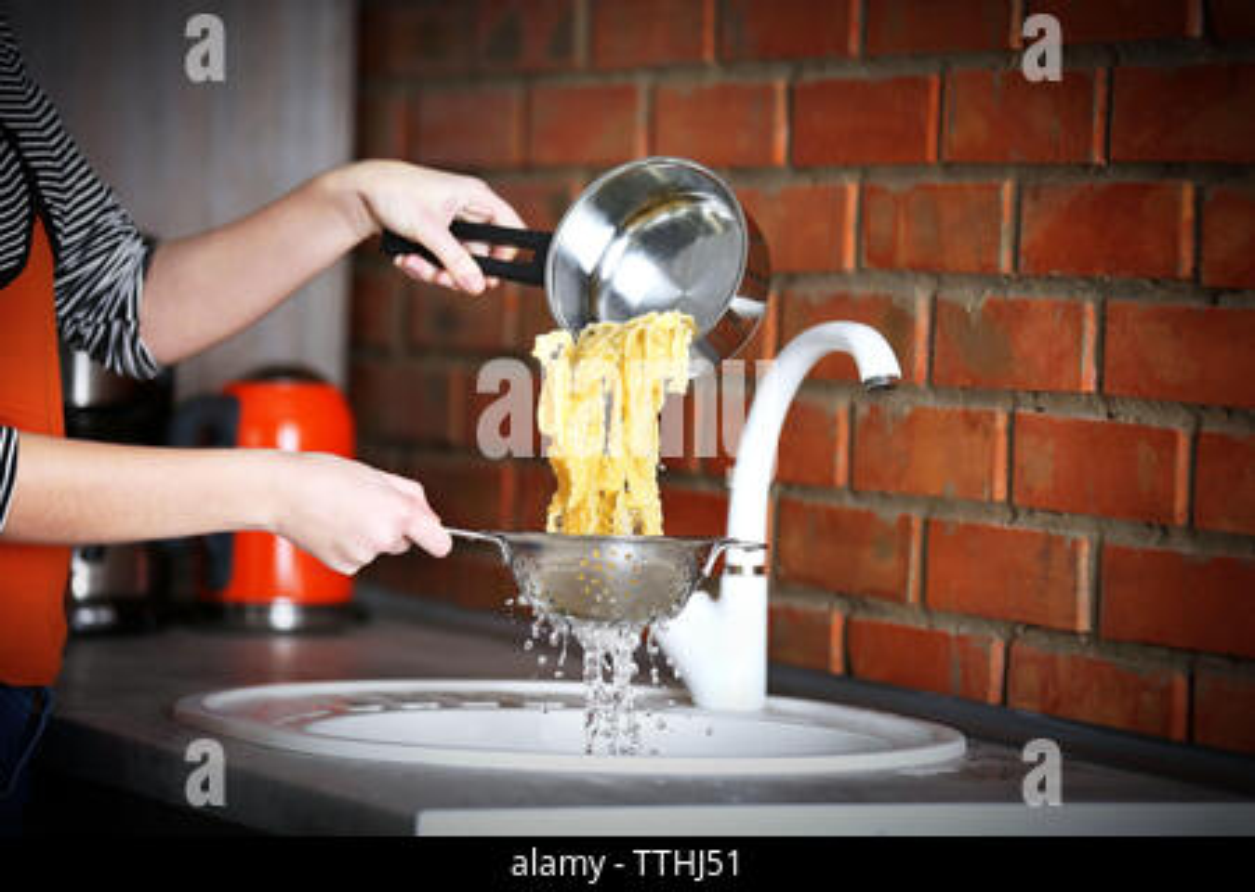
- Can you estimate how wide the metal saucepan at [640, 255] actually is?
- The width across the metal saucepan at [640, 255] works out to 0.5 feet.
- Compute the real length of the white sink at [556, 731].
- The longest measurement of the white sink at [556, 731] is around 2.4 feet.
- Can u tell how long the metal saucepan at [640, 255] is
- The overall length of the metal saucepan at [640, 255] works out to 1.1 feet.
